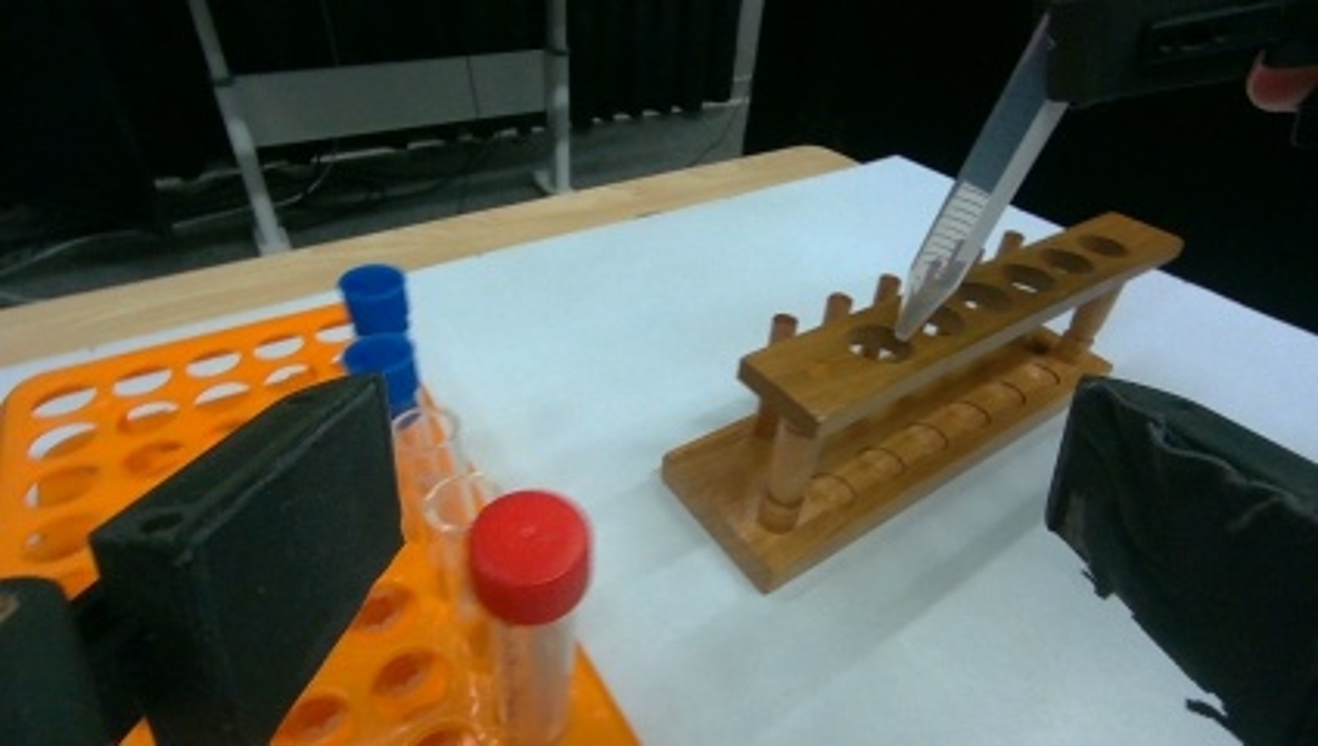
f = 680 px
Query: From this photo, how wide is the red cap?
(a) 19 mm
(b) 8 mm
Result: a
